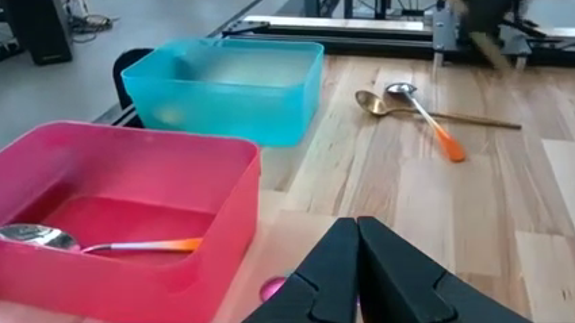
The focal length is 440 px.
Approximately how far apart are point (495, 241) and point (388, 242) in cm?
25.7

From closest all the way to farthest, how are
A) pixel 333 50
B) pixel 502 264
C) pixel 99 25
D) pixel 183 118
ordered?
pixel 502 264 < pixel 183 118 < pixel 333 50 < pixel 99 25

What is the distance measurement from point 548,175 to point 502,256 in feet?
0.40

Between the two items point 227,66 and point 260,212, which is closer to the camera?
point 260,212

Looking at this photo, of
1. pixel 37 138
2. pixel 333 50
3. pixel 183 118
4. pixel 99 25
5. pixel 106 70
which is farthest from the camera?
pixel 99 25

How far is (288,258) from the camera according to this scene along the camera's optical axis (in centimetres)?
30.7

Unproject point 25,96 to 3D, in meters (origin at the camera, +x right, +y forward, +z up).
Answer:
(-1.567, 2.731, 0.389)

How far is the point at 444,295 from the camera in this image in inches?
2.54

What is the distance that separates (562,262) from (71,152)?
37.4cm

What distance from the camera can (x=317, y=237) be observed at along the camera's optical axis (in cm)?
32.3

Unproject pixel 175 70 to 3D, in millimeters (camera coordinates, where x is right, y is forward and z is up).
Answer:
(-130, 523, 106)

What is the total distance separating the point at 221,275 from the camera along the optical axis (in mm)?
269

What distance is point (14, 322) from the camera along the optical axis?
278 mm

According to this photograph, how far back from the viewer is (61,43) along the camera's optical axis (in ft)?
10.52

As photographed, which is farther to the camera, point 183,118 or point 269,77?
point 269,77

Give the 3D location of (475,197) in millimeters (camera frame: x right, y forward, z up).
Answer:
(154, 348, -30)

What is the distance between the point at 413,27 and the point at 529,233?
457 mm

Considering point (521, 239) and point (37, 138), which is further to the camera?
point (37, 138)

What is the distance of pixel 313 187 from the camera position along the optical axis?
0.38 meters

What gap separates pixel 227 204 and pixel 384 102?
0.984 feet

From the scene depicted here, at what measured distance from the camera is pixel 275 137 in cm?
43.1

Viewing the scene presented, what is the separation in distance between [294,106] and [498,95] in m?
0.26

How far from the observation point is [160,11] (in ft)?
13.56
